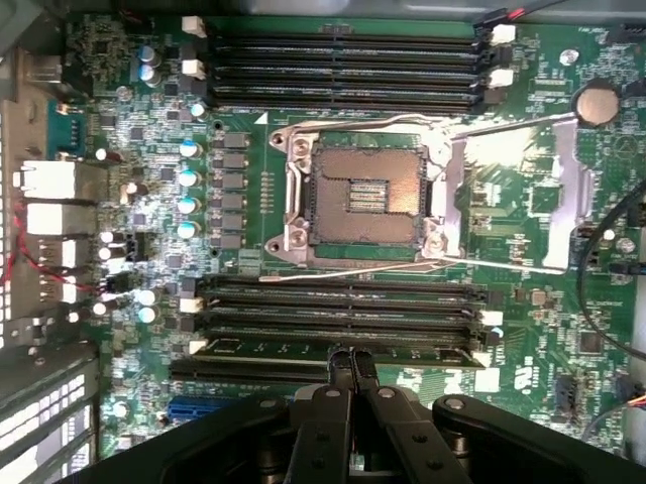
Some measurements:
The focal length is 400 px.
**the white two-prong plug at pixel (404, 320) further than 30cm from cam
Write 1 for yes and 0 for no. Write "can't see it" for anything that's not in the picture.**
can't see it

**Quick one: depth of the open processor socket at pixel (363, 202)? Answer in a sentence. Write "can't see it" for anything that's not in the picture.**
The z-distance from the camera to the open processor socket at pixel (363, 202) is 20.5cm.

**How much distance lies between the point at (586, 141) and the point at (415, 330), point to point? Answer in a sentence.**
A straight line from the point at (586, 141) to the point at (415, 330) would be 13.0cm long.

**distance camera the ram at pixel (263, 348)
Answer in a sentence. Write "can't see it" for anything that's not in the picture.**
From the viewpoint of this photo, the ram at pixel (263, 348) is 19.8cm away.

